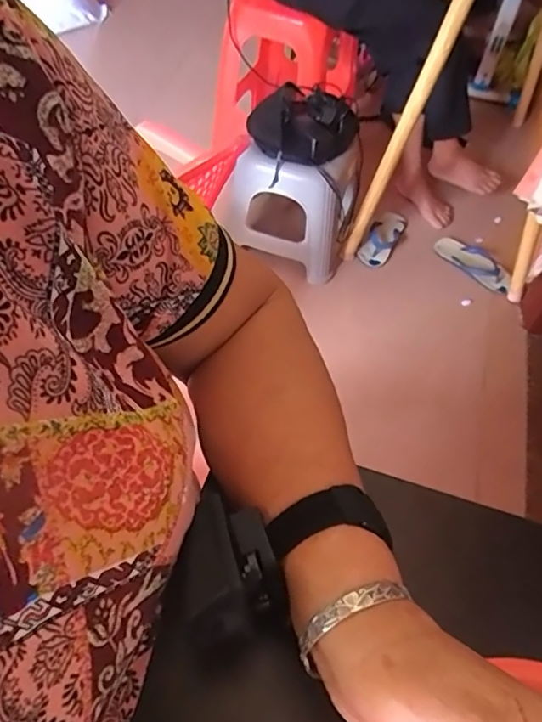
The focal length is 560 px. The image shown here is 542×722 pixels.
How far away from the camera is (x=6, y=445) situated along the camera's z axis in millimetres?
199

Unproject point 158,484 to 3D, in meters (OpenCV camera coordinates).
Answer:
(-0.050, 0.055, 0.248)

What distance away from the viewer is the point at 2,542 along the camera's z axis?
189mm

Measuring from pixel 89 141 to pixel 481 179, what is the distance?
1716 millimetres

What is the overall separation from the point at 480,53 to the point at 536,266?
1262mm

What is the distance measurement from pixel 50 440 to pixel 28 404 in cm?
1.7

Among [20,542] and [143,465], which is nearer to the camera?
[20,542]

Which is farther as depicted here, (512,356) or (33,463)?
(512,356)

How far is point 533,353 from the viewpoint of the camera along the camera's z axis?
147.9cm

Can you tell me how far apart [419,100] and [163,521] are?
133.3 cm

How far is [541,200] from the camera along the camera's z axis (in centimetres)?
115.1

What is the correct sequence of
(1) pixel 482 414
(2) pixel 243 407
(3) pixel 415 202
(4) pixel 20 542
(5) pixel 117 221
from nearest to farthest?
(4) pixel 20 542, (5) pixel 117 221, (2) pixel 243 407, (1) pixel 482 414, (3) pixel 415 202

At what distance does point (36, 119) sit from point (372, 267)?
4.676ft

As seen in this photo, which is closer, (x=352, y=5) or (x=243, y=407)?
(x=243, y=407)

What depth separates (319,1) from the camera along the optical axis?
1370mm

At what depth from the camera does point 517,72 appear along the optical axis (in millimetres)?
2138

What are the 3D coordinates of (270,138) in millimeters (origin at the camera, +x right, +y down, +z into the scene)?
(-1, -523, 1315)

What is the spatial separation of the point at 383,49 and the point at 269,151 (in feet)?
1.64

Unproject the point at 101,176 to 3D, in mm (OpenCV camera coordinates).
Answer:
(-73, -79, 240)

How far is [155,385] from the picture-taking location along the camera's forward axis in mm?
282

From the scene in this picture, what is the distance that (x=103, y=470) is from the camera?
0.749 ft

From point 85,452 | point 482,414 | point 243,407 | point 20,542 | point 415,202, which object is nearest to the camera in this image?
point 20,542

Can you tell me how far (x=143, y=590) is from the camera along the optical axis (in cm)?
23.9
